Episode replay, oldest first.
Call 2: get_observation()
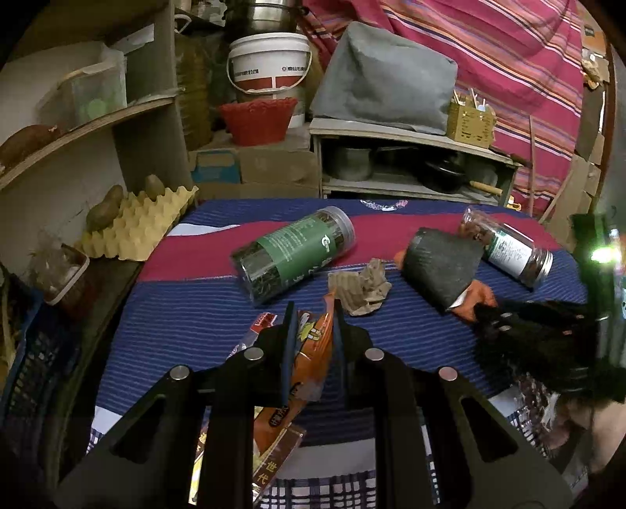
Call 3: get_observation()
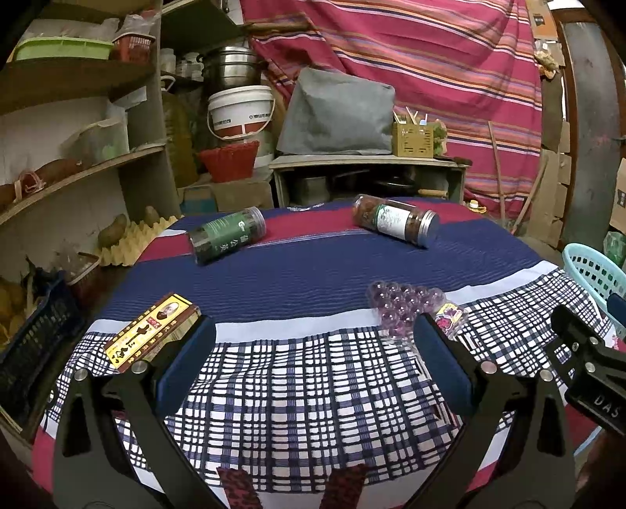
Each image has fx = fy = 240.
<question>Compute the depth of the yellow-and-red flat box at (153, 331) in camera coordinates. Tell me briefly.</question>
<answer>I'd estimate 20.3 cm.</answer>
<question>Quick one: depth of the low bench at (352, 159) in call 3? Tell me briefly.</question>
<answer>Roughly 78.5 cm from the viewpoint.</answer>
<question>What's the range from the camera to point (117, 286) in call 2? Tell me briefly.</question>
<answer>34.8 cm, roughly.</answer>
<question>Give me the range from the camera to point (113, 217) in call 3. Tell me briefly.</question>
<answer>67.0 cm.</answer>
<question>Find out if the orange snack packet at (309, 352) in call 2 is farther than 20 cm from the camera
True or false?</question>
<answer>False</answer>
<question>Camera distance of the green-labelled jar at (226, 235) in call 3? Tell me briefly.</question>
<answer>Close to 36.2 cm.</answer>
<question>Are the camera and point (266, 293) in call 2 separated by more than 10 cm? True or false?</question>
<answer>True</answer>
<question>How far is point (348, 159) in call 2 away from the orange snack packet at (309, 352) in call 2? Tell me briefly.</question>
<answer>Roughly 75.9 cm in a straight line.</answer>
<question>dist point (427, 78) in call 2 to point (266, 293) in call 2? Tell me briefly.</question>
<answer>My estimate is 78.2 cm.</answer>
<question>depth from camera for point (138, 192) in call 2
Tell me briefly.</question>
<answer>It's about 59.9 cm away.</answer>
